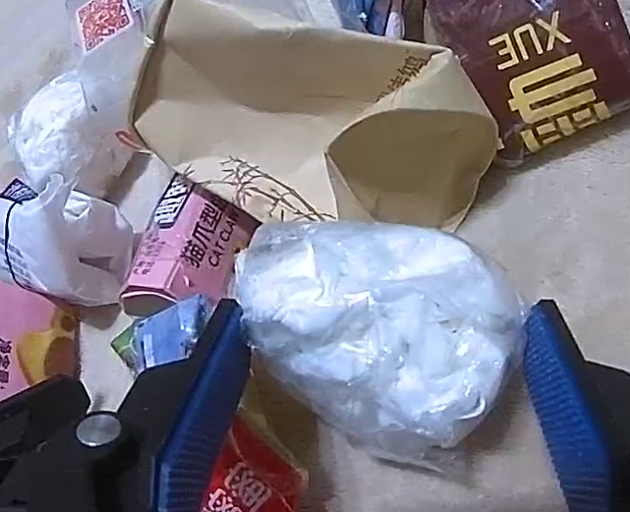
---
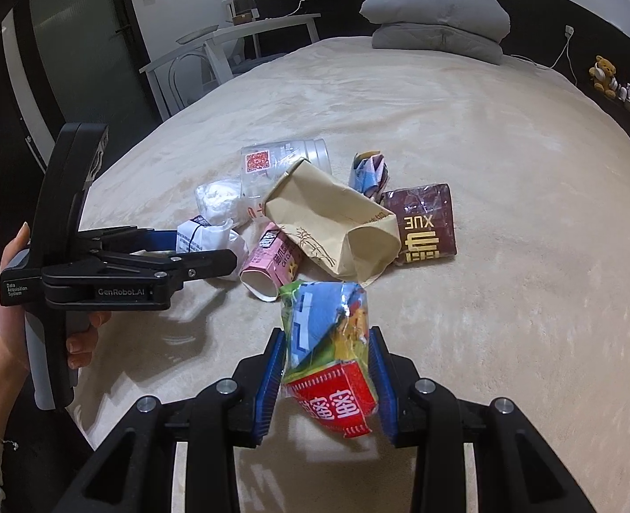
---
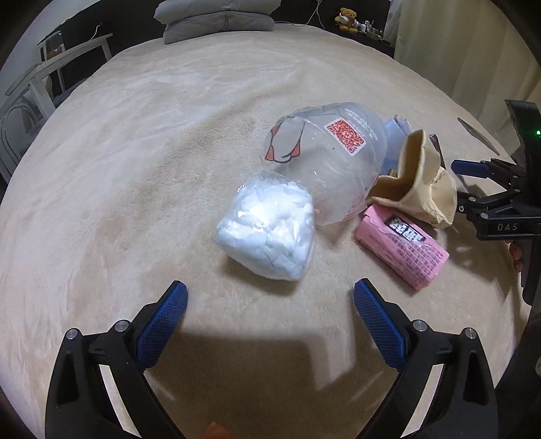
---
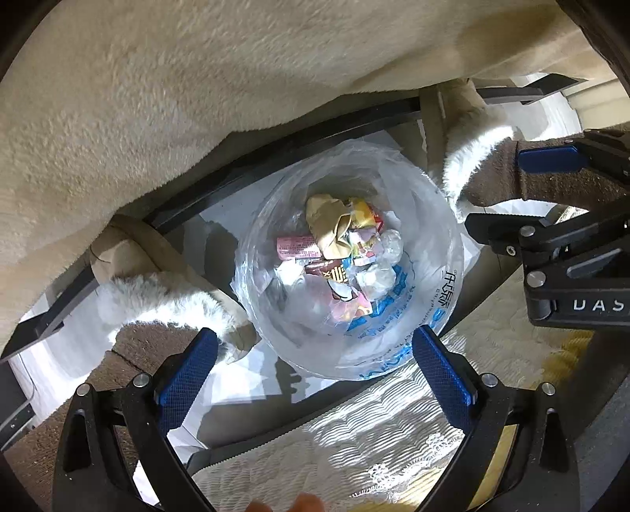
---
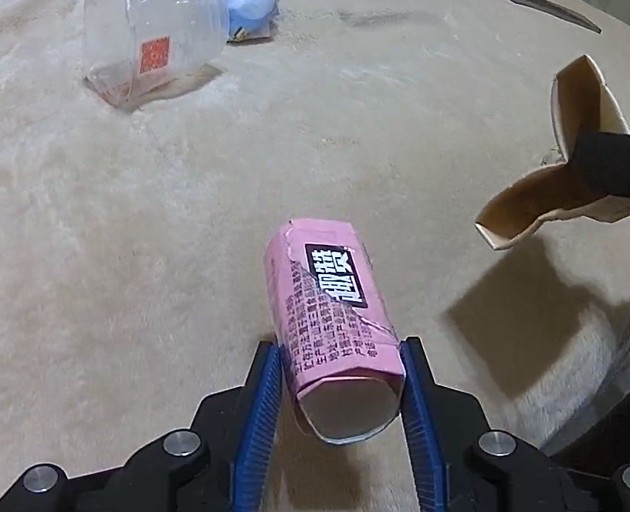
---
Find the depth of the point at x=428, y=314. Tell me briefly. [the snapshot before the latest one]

Roughly 257 mm from the viewpoint.

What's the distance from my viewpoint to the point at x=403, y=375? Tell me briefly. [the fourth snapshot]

Its depth is about 279 mm.

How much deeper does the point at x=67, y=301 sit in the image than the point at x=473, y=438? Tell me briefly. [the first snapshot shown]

75 mm more distance.

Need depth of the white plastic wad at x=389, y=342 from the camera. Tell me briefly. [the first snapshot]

I'd estimate 112 mm.

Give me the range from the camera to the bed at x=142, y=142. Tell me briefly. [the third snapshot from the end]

About 167 mm.

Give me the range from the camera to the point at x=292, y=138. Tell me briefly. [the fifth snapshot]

Depth: 239 mm.

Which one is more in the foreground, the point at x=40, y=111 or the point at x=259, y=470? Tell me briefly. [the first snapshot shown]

the point at x=259, y=470

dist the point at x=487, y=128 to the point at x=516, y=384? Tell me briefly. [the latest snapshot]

That's roughly 167 mm.

